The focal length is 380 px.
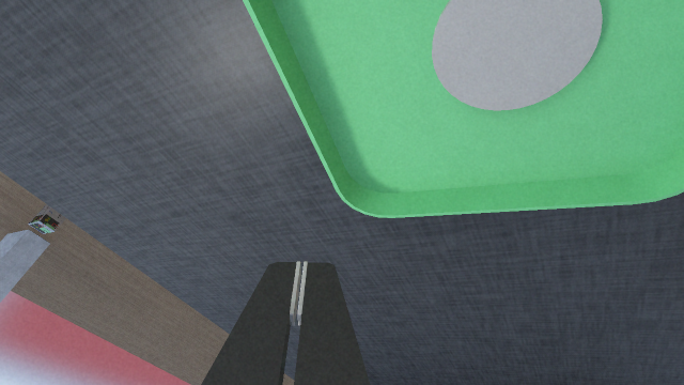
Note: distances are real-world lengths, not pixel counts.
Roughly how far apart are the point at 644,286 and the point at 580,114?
0.750 feet

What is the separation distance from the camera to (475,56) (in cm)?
22.2

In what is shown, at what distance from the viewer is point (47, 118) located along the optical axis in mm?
351

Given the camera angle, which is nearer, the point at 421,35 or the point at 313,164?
the point at 421,35

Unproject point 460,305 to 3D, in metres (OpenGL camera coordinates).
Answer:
(0.143, -0.136, -0.458)

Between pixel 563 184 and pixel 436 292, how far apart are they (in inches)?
8.45

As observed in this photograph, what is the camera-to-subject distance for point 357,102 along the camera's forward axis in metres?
0.267

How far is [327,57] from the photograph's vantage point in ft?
0.807

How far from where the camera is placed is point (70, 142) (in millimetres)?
372

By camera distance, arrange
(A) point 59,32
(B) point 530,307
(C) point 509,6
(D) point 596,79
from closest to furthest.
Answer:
(C) point 509,6 < (D) point 596,79 < (A) point 59,32 < (B) point 530,307

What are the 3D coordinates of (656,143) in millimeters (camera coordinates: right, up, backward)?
(204, 32, -245)

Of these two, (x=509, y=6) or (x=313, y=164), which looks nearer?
(x=509, y=6)

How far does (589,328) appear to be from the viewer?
1.440 ft

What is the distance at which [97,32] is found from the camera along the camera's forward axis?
0.271 m

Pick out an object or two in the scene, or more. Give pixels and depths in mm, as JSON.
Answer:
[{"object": "tray", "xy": [462, 148], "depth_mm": 279}, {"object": "coaster", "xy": [513, 48], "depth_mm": 215}]

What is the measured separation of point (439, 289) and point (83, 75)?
0.405 meters

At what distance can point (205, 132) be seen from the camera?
0.324 metres

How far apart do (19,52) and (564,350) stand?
2.155 ft
